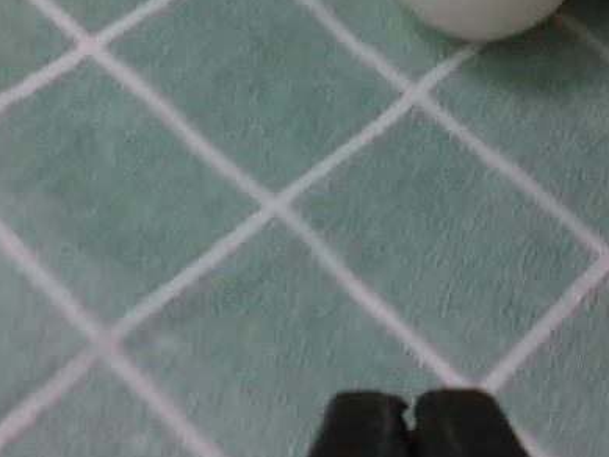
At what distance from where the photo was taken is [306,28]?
0.281m

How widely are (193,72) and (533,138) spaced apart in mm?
67

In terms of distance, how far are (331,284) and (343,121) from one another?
1.45 inches

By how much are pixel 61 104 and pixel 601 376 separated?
4.25 inches

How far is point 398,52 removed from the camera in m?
0.281

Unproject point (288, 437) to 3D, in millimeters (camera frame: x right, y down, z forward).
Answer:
(-2, 33, 229)

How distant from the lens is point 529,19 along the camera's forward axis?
0.268 m

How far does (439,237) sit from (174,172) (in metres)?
0.049

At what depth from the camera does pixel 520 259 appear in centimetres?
25.7

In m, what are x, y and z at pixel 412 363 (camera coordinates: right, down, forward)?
(0.018, 0.023, 0.241)

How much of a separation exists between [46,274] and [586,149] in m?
0.107

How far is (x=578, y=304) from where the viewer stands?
9.99 inches

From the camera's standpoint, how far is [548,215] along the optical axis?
26.4cm

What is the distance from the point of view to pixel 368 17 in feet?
0.936

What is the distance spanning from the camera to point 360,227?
10.04 inches

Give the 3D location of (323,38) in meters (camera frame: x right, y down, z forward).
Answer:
(0.004, -0.038, 0.281)

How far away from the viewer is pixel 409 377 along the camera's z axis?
23.9 cm
